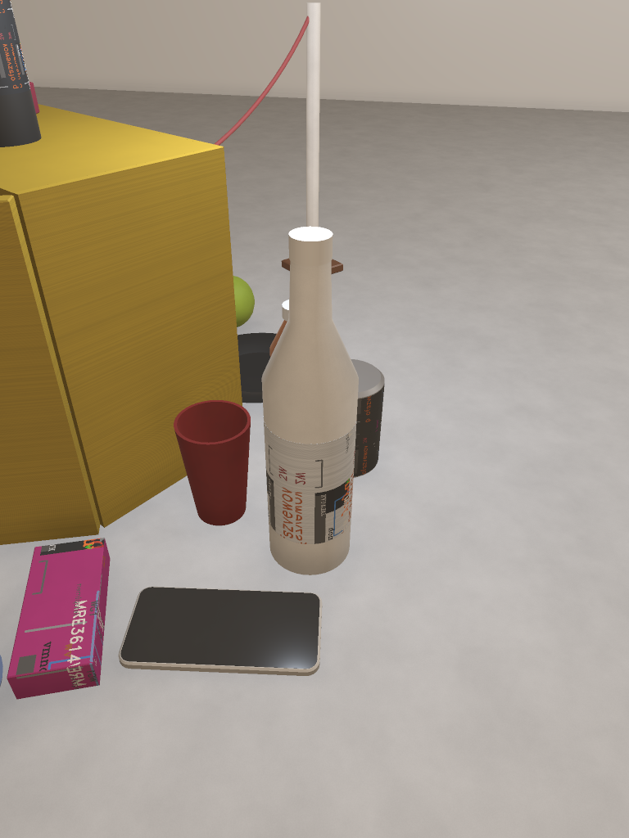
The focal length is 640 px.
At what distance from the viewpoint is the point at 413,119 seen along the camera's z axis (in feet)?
7.52

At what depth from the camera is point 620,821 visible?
1.347ft

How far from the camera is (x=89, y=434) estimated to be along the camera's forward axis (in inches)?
22.16

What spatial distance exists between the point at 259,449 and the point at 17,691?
34.2 centimetres

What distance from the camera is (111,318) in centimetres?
53.3

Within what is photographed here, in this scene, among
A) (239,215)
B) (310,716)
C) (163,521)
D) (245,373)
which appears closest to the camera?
(310,716)

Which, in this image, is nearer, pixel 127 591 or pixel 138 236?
pixel 138 236

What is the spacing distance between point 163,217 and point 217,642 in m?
0.35

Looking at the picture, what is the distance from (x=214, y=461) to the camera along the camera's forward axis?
0.57m

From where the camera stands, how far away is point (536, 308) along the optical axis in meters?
1.03

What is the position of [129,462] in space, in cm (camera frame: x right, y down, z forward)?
(-17.8, 4.2, 61.4)

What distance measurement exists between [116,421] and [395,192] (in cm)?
118.1

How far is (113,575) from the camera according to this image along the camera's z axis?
1.879ft

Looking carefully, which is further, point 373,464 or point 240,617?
point 373,464

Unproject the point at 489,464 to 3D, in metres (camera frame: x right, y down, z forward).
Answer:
(0.194, 0.050, 0.705)

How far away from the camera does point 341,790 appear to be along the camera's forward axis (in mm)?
424

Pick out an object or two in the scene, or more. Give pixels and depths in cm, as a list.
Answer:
- cup (215,461): 56.7 cm
- box (61,619): 49.9 cm

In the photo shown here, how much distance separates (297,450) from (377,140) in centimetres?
178.9
